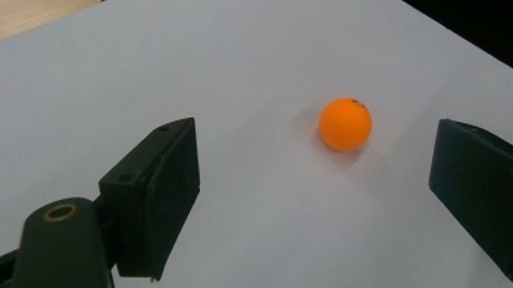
Edge to edge, the orange ball spans 38 millimetres.
